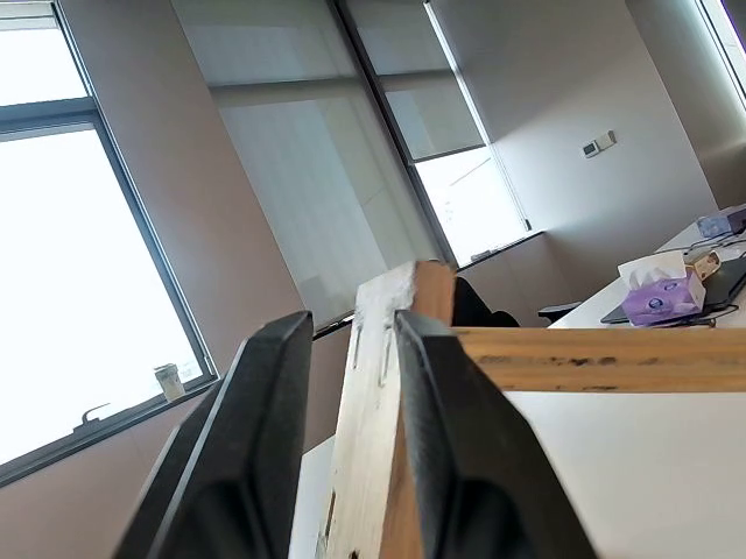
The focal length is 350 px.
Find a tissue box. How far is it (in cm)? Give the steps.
Position in the image: (664, 299)
Endpoints: (657, 280), (670, 319)
Size in the image = √((670 − 657)² + (319 − 280)²) = 41 px
Actual size ≈ 8.0 cm
Distance from the camera = focal length × actual size / size in the image = 350 × 8.0 / 41 = 68.3 cm
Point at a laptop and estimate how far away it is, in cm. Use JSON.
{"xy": [718, 288], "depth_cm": 72.0}
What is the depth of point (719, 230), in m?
1.068
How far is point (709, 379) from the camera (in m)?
0.125
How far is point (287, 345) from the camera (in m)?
0.074
